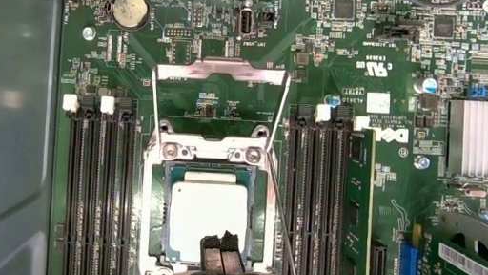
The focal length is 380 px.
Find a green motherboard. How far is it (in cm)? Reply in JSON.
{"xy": [211, 65], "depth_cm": 16.3}
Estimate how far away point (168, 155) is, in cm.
21.1
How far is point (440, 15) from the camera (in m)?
0.22
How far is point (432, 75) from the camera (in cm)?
21.5
